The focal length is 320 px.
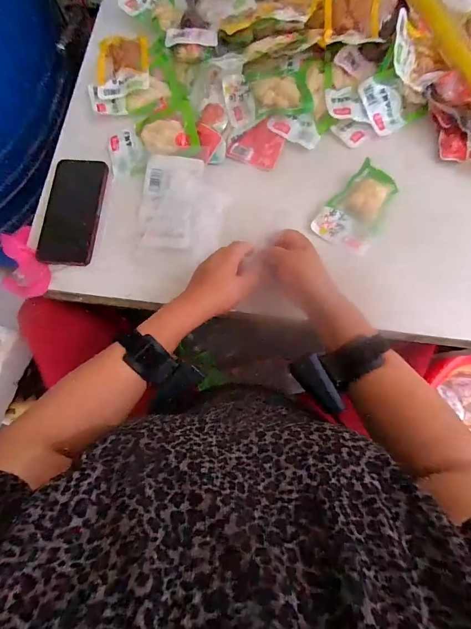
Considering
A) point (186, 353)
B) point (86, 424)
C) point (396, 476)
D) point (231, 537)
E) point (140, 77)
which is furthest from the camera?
point (140, 77)

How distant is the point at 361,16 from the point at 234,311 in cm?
49.5

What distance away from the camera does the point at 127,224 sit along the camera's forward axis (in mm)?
458

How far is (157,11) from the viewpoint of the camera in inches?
21.31

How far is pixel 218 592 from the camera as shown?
0.463ft

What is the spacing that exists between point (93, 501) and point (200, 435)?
7.7 cm

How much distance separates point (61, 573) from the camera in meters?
0.144

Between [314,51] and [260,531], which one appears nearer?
[260,531]

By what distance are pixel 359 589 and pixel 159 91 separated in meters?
0.626

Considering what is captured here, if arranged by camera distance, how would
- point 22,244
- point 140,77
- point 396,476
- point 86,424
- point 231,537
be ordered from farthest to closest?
point 140,77 → point 22,244 → point 86,424 → point 396,476 → point 231,537

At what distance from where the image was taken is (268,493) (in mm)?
187

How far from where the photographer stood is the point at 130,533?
0.160 metres

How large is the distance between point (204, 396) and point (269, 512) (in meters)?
0.184

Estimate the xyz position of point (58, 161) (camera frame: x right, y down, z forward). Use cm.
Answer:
(-26.6, -23.0, 48.1)

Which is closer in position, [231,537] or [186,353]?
[231,537]

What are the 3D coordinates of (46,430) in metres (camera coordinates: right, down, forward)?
(-0.157, 0.096, 0.265)

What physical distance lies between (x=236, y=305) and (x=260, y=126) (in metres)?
0.299

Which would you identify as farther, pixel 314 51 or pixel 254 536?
pixel 314 51

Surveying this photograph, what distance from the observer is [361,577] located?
142 millimetres

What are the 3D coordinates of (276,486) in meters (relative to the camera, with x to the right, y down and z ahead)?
(0.024, 0.103, 0.191)

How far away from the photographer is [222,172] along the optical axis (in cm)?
47.2

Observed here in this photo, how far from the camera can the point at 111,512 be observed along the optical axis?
0.566 feet

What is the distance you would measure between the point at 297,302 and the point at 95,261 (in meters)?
0.286
